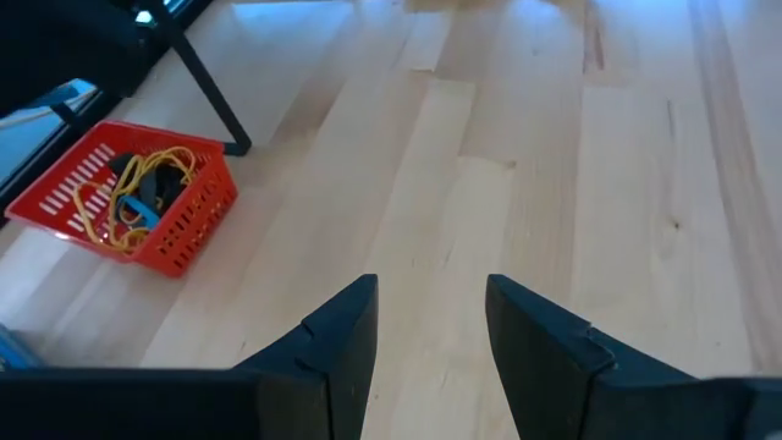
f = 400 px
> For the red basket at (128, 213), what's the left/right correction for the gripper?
23.7 centimetres left
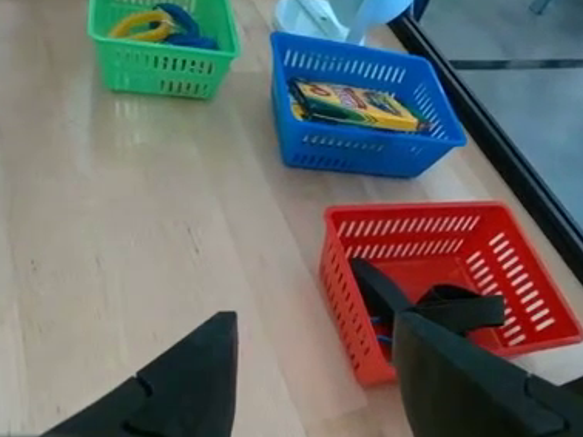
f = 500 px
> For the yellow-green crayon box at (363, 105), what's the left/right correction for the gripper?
6.3 centimetres right
